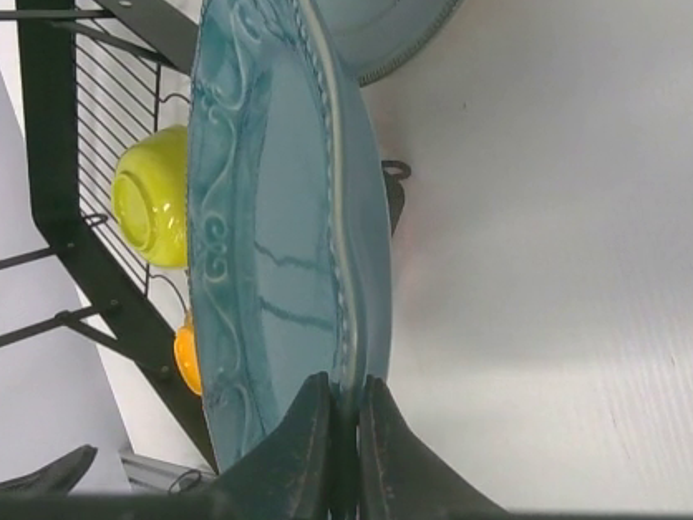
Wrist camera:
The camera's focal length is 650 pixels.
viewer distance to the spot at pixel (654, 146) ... 26.8 cm
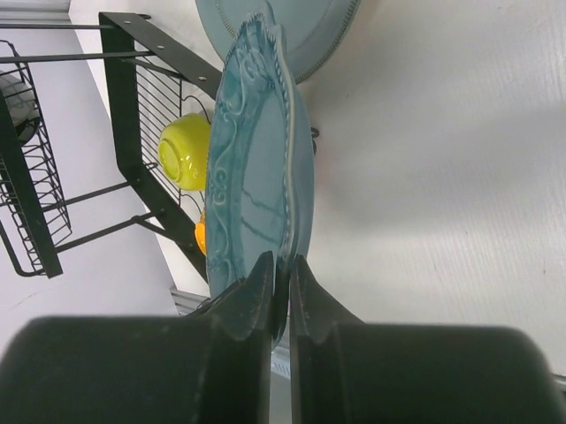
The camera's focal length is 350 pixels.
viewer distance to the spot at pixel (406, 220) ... 31.6 cm
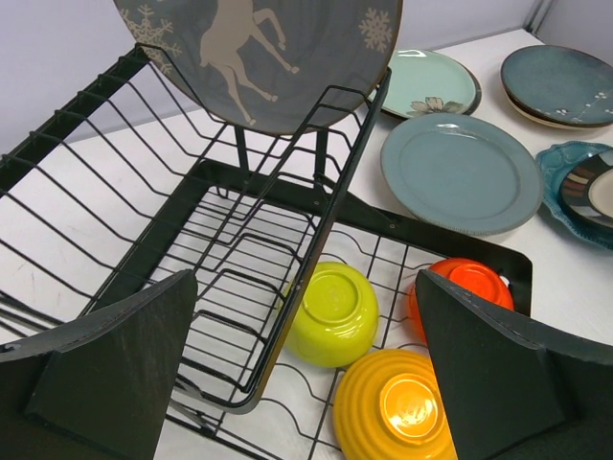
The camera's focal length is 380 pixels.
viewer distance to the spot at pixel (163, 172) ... 56.0 cm
